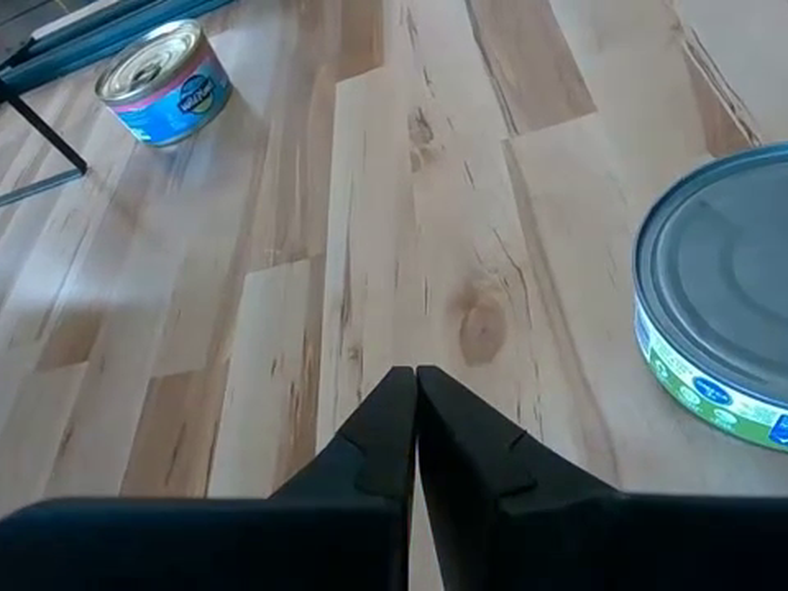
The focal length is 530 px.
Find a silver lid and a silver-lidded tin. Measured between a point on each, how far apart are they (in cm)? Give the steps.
Silver lid: pixel (764, 255), depth ≈ 14.1 cm
Silver-lidded tin: pixel (164, 89), depth ≈ 34.2 cm
Difference in the image plane ≈ 26.9 cm
Depth difference = 34.2 − 14.1 = 20.1 cm
Total distance = √(difference in the image plane² + depth difference²) = √(26.9² + 20.1²) = 33.6 cm
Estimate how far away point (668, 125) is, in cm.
21.8
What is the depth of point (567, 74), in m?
0.26
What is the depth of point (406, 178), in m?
0.26
